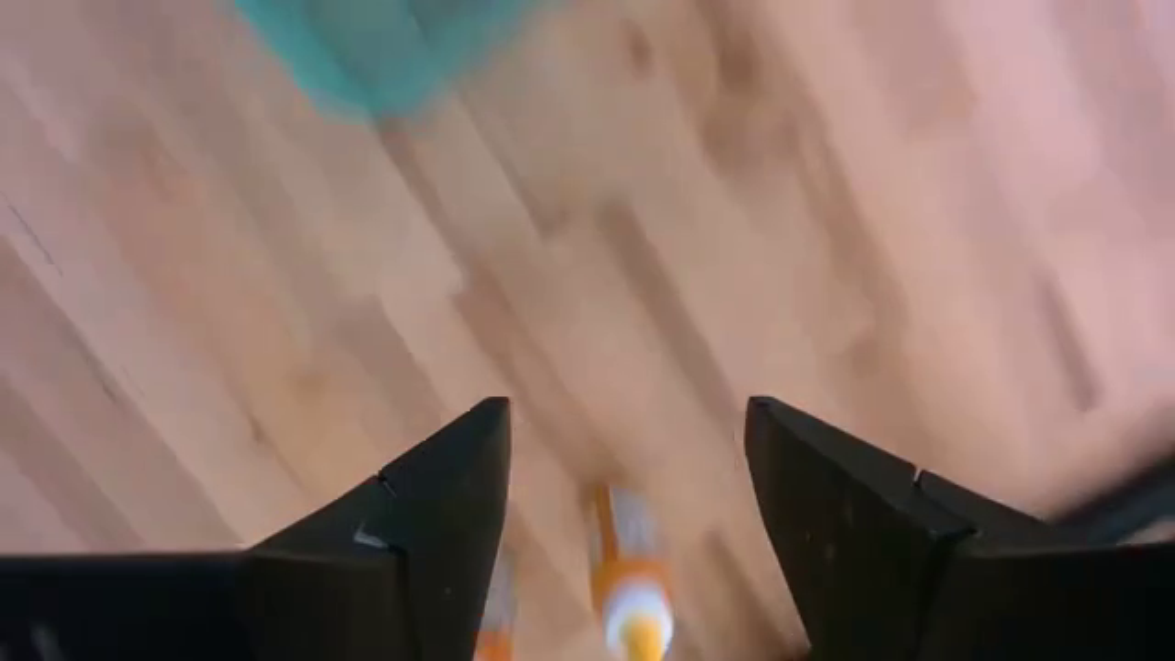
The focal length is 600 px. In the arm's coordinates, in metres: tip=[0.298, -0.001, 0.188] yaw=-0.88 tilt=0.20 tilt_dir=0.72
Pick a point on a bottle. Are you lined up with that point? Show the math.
Bottle: pixel (630, 577)
Spot straight below the gripper: (609, 305)
Error right in the picture: about 0.008 m
Error up in the picture: about -0.105 m
Picture right, in the arm's axes = (cos(yaw), sin(yaw)) = (cos(-0.88), sin(-0.88)) = (0.637, -0.771)
Picture up, in the arm's axes = (-sin(yaw), cos(yaw)) = (0.771, 0.637)
Move = error right * picture right + error up * picture up = 0.008 * (0.637, -0.771) + (-0.105) * (0.771, 0.637) = (-0.076, -0.073) m
Goal = tip + move = (0.298, -0.001) + (-0.076, -0.073) = (0.222, -0.074) m
Length of the move = sqrt((-0.076)^2 + (-0.073)^2) = 0.105 m
Lined up (within 0.02 m)? 0.105 >= 0.02, so no
